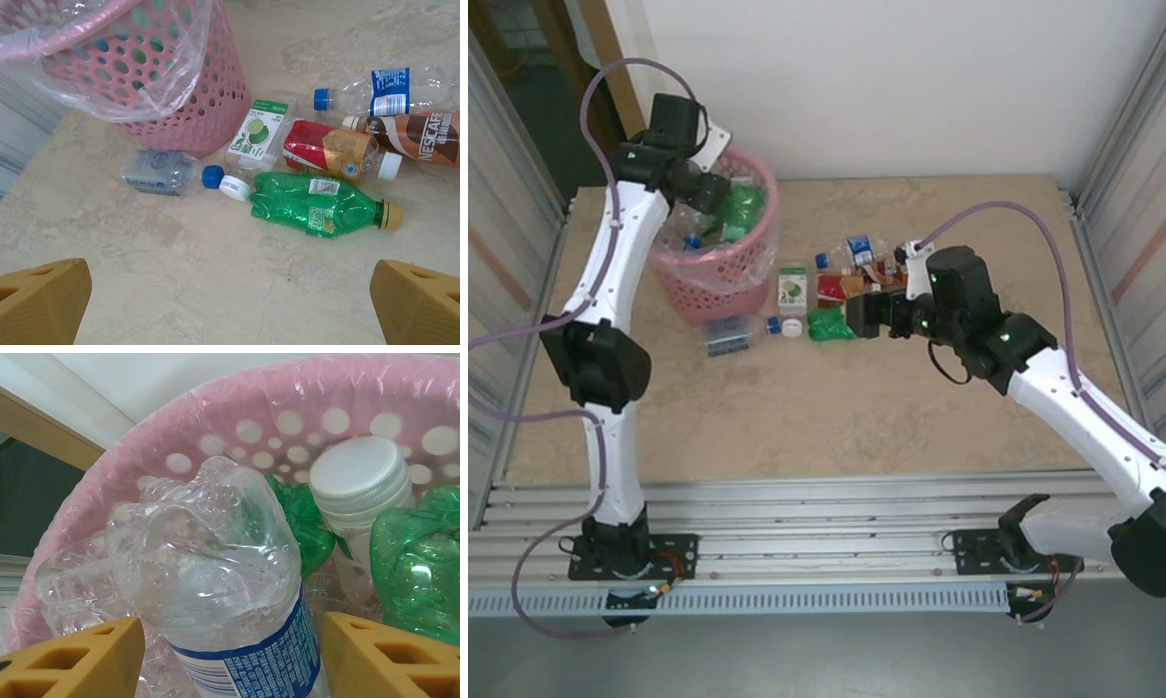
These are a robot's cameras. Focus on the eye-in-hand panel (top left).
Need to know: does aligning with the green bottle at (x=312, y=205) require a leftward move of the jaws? No.
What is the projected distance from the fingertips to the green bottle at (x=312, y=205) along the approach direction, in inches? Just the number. 7.8
